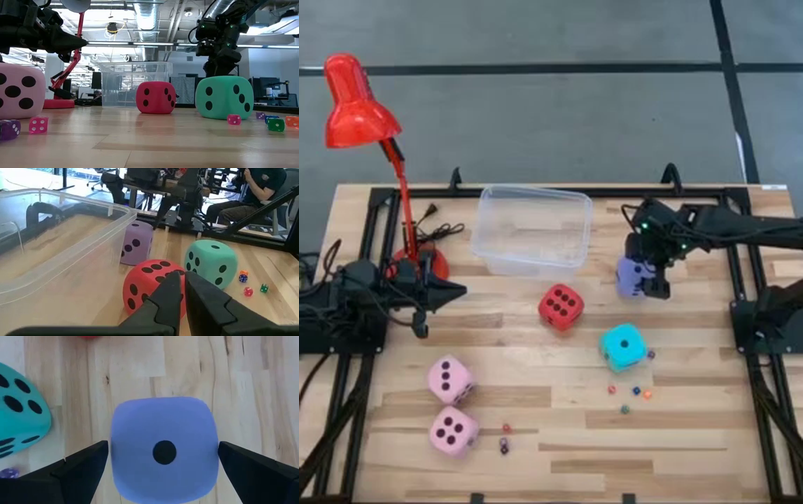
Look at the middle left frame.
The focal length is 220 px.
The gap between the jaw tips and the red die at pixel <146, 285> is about 196 mm.
